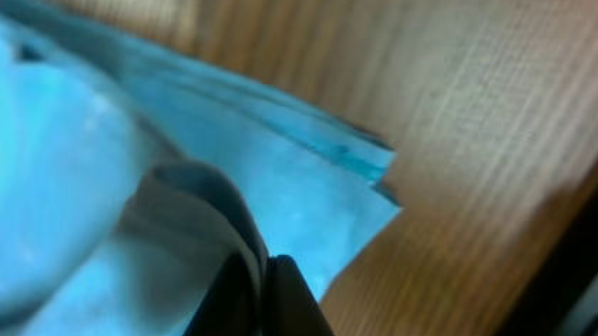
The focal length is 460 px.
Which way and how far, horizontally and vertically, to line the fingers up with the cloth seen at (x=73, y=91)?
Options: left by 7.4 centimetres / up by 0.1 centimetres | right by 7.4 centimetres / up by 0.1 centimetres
left by 7.4 centimetres / up by 0.1 centimetres

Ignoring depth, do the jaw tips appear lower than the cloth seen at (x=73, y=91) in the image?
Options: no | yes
yes

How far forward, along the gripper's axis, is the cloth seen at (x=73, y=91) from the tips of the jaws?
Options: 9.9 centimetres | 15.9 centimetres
9.9 centimetres

